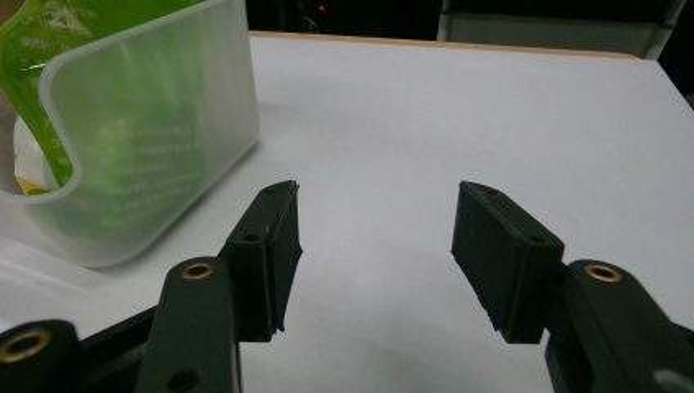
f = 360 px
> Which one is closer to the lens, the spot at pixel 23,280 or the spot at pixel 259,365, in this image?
spot at pixel 259,365
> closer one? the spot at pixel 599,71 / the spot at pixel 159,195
spot at pixel 159,195
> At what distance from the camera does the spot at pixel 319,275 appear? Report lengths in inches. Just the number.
6.1
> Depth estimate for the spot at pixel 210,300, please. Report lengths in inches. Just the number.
2.5
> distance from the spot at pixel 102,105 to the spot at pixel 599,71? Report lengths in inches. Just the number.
13.8
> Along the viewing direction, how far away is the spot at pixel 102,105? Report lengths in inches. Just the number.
4.9
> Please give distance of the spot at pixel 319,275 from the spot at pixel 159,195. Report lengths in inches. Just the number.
3.2
